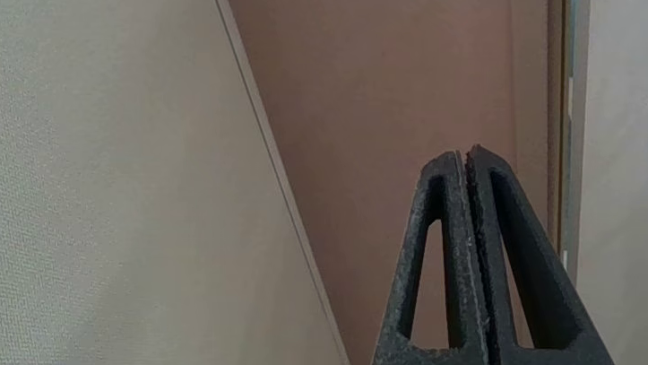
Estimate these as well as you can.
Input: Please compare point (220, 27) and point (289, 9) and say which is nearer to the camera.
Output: point (220, 27)
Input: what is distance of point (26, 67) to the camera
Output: 0.272 meters
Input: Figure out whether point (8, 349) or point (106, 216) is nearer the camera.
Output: point (8, 349)
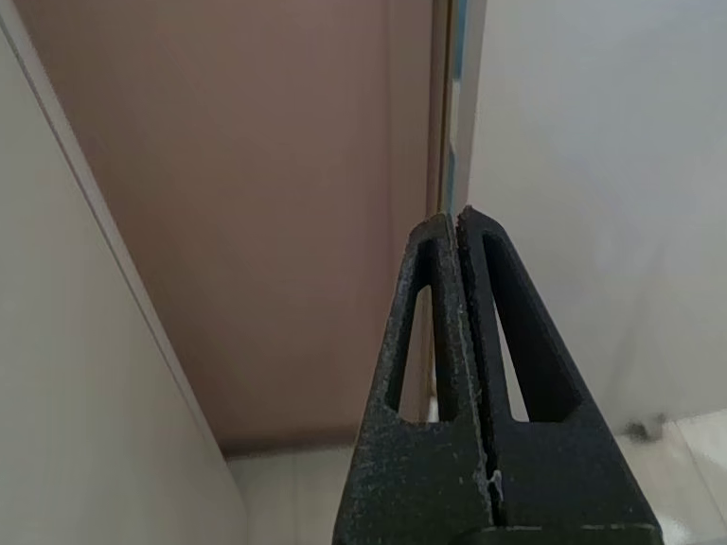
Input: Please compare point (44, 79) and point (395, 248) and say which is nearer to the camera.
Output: point (44, 79)
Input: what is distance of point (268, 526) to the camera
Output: 0.851 meters
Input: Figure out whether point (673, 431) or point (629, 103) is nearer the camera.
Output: point (629, 103)
